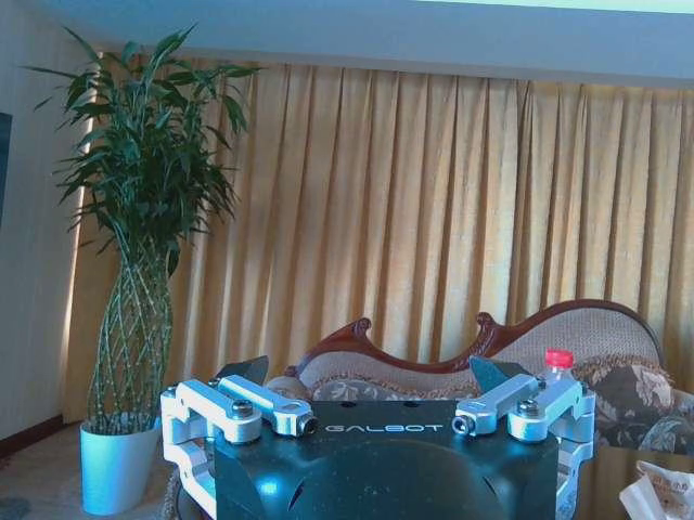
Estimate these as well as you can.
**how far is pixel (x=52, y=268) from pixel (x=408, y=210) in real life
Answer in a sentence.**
In the real scene, pixel (x=408, y=210) and pixel (x=52, y=268) are separated by 209 centimeters, point to point.

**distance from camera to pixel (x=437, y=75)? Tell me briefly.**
The image puts pixel (x=437, y=75) at a depth of 258 centimeters.

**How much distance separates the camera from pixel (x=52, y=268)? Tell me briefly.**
The image puts pixel (x=52, y=268) at a depth of 244 centimeters.

